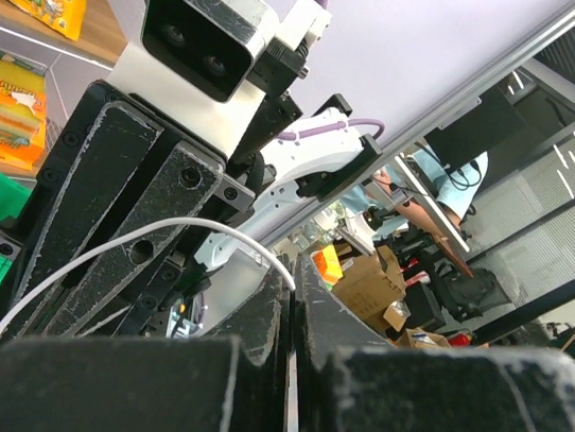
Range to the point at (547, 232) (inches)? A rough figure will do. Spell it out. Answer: One hundred fifty-six inches
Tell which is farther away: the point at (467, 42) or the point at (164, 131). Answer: The point at (467, 42)
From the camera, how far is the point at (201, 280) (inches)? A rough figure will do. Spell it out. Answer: Twenty-five inches
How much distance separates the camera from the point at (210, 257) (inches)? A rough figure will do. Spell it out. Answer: Twenty-four inches
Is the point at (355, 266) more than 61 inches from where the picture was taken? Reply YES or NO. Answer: YES
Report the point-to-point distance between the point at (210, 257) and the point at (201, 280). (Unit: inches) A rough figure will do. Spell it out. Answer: Two inches
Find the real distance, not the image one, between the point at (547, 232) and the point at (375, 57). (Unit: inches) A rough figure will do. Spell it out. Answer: One hundred fifty-seven inches
